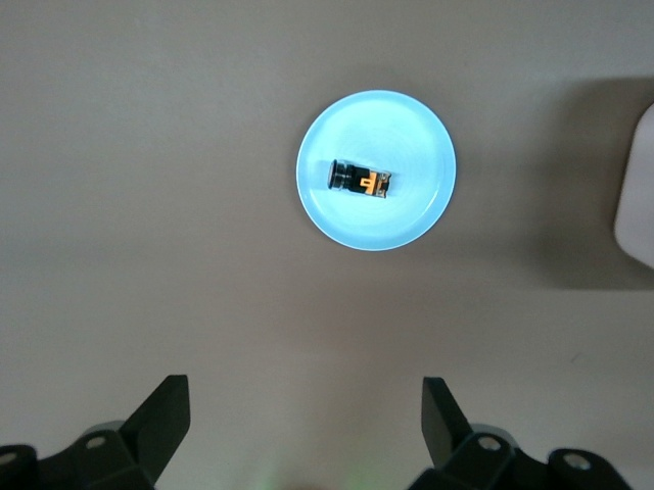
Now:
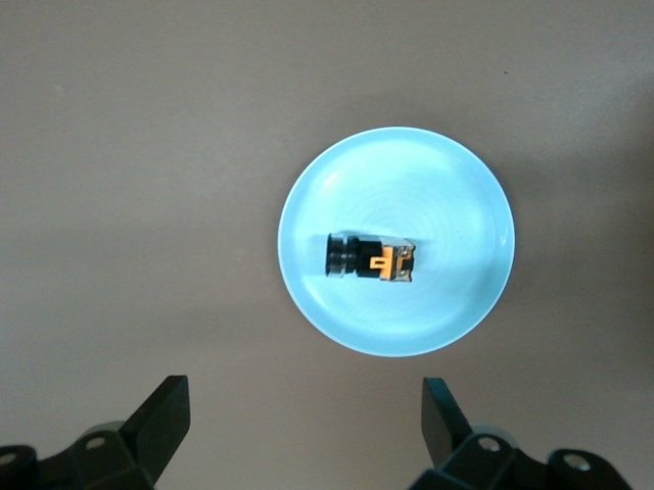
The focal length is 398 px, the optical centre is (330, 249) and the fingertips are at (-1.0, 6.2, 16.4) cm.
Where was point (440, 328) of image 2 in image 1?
[400, 234]
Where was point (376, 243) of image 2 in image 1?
[366, 169]
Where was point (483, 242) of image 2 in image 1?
[435, 179]
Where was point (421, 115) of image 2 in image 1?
[406, 85]
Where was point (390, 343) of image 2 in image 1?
[364, 242]
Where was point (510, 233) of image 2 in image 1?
[453, 175]
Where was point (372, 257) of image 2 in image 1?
[362, 178]
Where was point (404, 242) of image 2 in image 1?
[383, 171]
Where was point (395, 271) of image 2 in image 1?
[376, 189]
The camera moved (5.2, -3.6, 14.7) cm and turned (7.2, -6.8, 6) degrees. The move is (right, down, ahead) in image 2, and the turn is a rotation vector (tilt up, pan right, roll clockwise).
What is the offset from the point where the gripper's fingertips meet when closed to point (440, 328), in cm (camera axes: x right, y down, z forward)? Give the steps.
In image 1: (400, 234)
Lens distortion: small
Corrected for the turn = (400, 234) rotated by (-7.2, 6.8, -6) degrees = (451, 274)
Disparity in y = 274 − 328 = -54 px
Pixels from centre = 274 − 249 = 25 px
Depth = (focal length × move down − pixels from centre × move ahead) ÷ disparity = (398 × (-3.6) − 25 × 14.7) ÷ (-54) = (-1432.8 − 367.5) ÷ (-54) = -1800.3 ÷ (-54) = 33.3 cm
Right of the camera = (x − centre x) × depth ÷ focal length = (440 − 330) × 33.3 ÷ 398 = 9.2 cm
Down from the camera = (y − centre y) × depth ÷ focal length = (328 − 249) × 33.3 ÷ 398 = 6.6 cm
From the fingertips = (right, down, depth) − fingertips = (9.2, 6.6, 33.3) − (-1.0, 6.2, 16.4) = (10.2, 0.4, 16.9) cm
Between the fingers? no
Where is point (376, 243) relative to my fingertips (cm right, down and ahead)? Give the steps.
In image 1: (366, 169)
Lens distortion: small
Corrected for the turn = (366, 169) rotated by (-7.2, 6.8, -6) degrees = (407, 213)
Disparity in x = 407 − 376 = 31 px
Pixels from centre = 407 − 330 = 77 px
Depth = (focal length × move right − pixels from centre × move ahead) ÷ disparity = (398 × 5.2 − 77 × 14.7) ÷ 31 = (2069.6 − 1131.9) ÷ 31 = 937.7 ÷ 31 = 30.2 cm
Right of the camera = (x − centre x) × depth ÷ focal length = (376 − 330) × 30.2 ÷ 398 = 3.5 cm
Down from the camera = (y − centre y) × depth ÷ focal length = (243 − 249) × 30.2 ÷ 398 = -0.5 cm
From the fingertips = (right, down, depth) − fingertips = (3.5, -0.5, 30.2) − (-1.0, 6.2, 16.4) = (4.5, -6.7, 13.8) cm
Between the fingers? no
